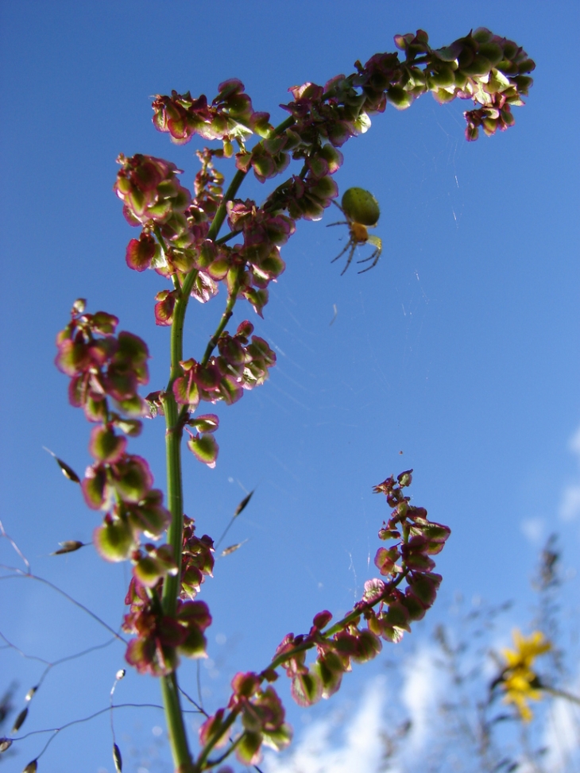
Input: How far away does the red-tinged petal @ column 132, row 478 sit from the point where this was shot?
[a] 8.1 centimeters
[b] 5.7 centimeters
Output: [a] 8.1 centimeters
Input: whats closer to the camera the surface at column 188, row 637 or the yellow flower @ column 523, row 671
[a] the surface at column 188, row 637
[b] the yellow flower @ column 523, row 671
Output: [a] the surface at column 188, row 637
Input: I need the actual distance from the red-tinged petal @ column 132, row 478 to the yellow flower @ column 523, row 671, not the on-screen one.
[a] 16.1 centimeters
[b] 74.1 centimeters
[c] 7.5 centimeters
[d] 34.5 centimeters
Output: [a] 16.1 centimeters
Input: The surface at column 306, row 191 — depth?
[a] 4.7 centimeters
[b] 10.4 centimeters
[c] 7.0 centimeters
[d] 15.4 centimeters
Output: [b] 10.4 centimeters
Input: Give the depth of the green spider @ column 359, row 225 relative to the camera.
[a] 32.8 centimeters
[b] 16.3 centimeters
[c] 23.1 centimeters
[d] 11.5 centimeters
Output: [d] 11.5 centimeters
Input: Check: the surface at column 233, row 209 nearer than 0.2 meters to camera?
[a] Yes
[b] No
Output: [a] Yes
